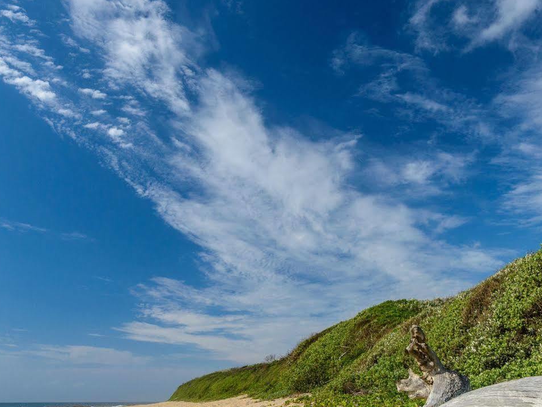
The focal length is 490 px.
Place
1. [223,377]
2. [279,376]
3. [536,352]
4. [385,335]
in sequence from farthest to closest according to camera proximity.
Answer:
[223,377], [279,376], [385,335], [536,352]

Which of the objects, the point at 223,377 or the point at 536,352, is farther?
the point at 223,377

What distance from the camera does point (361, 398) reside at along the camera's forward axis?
546 inches

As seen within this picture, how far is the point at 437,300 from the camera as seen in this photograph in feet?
82.0

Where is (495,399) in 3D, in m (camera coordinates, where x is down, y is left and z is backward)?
(2.27, -2.60, -5.21)

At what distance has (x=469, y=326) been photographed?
591 inches

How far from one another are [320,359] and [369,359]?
662 centimetres

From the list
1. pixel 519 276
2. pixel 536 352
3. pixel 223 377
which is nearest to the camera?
pixel 536 352

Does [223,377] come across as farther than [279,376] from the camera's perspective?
Yes

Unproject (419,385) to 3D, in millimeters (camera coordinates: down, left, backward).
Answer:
(3363, -2768, -8562)

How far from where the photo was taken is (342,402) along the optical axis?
13.5m

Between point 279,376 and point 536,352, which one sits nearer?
point 536,352

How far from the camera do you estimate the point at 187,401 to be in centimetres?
4457

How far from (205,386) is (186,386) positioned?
344 inches

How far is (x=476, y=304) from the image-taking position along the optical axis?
15641mm

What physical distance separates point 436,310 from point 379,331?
5.04 m

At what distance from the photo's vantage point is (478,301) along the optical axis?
51.5ft

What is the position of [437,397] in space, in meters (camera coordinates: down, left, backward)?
(2.79, -2.41, -6.61)

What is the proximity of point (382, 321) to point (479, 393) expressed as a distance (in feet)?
69.1

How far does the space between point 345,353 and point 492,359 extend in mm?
13779

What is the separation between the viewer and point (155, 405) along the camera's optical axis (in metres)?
45.8

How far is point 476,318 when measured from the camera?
14964mm

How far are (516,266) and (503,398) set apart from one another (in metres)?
12.3
